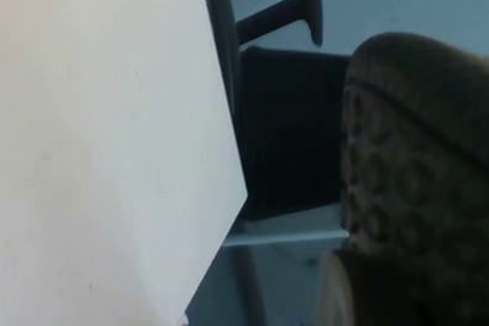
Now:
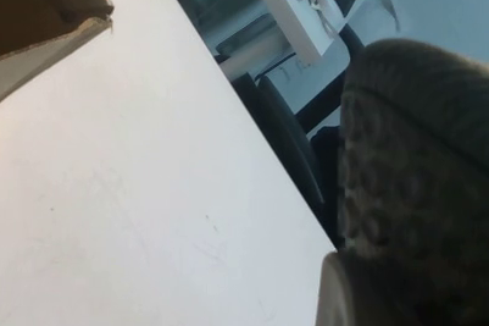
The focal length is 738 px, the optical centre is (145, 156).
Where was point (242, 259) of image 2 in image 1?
[155, 123]
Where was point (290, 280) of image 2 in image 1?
[192, 160]
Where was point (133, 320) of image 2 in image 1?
[39, 136]
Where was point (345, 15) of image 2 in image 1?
out of view
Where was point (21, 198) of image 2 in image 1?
out of view
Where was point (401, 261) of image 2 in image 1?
on the gripper
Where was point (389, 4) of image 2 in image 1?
out of view
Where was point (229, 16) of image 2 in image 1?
out of view
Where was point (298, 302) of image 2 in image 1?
[192, 182]
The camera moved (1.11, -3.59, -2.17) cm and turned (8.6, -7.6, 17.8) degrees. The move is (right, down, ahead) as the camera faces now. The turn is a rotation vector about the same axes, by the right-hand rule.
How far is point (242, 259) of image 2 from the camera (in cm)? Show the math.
In image 1: (155, 123)
Lens distortion: small
Corrected for the turn = (155, 123) rotated by (-8.6, 7.6, -17.8) degrees = (259, 216)
Parallax in y = 216 − 259 = -43 px
Pixels from centre = 216 − 156 = 60 px
Depth = (focal length × move down − pixels from centre × move ahead) / parallax = (738 × (-3.59) − 60 × (-2.17)) / (-43) = (-2649.42 − (-130.2)) / (-43) = -2519.22 / (-43) = 58.6 cm
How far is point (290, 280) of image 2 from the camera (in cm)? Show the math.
In image 1: (192, 160)
Lens distortion: small
Corrected for the turn = (192, 160) rotated by (-8.6, 7.6, -17.8) degrees = (308, 241)
Parallax in y = 241 − 280 = -39 px
Pixels from centre = 241 − 156 = 85 px
Depth = (focal length × move down − pixels from centre × move ahead) / parallax = (738 × (-3.59) − 85 × (-2.17)) / (-39) = (-2649.42 − (-184.45)) / (-39) = -2464.97 / (-39) = 63.2 cm
